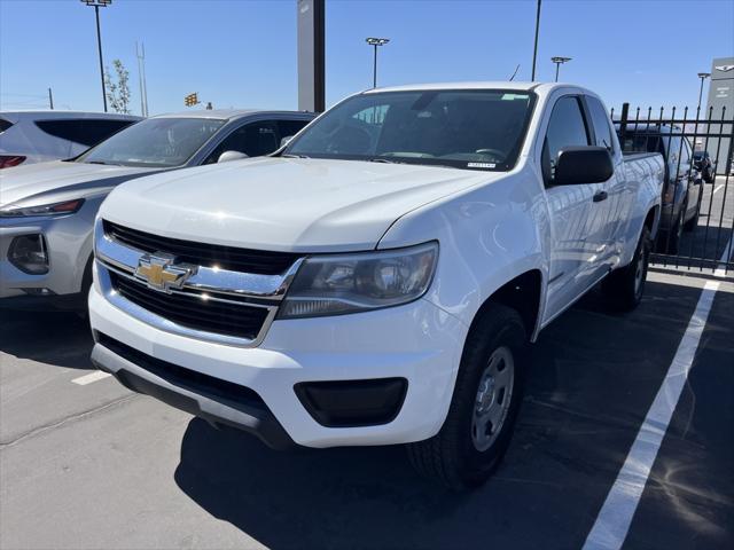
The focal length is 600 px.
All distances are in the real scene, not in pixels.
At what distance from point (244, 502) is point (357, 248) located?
1.34 meters

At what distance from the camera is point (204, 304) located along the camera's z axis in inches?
86.6

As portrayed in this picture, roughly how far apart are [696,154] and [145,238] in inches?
412

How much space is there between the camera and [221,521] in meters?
2.49

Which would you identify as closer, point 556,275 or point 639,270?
point 556,275

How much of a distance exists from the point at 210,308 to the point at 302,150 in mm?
1870

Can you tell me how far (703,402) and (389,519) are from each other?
2304mm

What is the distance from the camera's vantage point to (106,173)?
4.48 meters

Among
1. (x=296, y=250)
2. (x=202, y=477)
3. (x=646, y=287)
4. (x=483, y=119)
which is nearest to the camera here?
(x=296, y=250)

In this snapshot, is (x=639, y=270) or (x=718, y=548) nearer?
(x=718, y=548)

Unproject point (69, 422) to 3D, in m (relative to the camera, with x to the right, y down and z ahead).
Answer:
(-1.66, 0.82, 3.33)

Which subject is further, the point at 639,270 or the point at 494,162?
the point at 639,270

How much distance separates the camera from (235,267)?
2.13 meters

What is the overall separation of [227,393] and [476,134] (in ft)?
6.39

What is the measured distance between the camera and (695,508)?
2621mm

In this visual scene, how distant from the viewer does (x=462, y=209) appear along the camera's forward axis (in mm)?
2314

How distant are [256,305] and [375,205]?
0.57m

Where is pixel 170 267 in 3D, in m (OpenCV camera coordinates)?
(-0.75, -0.03, 2.28)

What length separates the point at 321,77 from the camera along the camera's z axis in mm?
10227

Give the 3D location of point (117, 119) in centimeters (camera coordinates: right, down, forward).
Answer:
(-319, -199, 763)

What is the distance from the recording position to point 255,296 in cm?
207

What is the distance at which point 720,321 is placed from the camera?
539 centimetres

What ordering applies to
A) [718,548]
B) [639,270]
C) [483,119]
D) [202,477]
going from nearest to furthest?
[718,548] < [202,477] < [483,119] < [639,270]
